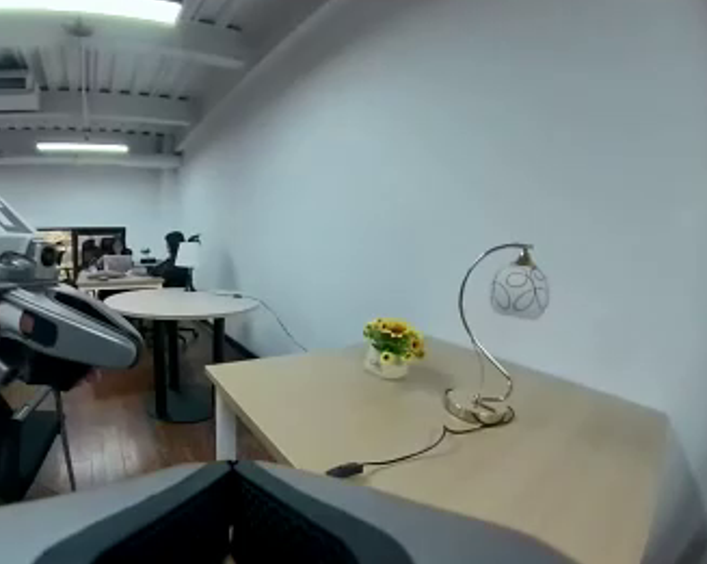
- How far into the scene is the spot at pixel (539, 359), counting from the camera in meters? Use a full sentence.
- The distance between the lens and the spot at pixel (539, 359) is 1.15 m.
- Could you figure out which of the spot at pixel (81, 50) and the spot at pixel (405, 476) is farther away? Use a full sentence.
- Of the pair the spot at pixel (81, 50) and the spot at pixel (405, 476), the one farther out is the spot at pixel (81, 50).
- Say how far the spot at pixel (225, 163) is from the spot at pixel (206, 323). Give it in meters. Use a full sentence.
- The 3D distance between the spot at pixel (225, 163) and the spot at pixel (206, 323) comes to 1.89 m.
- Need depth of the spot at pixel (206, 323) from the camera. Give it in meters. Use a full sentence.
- The spot at pixel (206, 323) appears at a camera distance of 3.62 m.
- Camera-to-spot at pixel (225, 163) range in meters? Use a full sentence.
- As far as I can tell, the spot at pixel (225, 163) is 3.11 m from the camera.
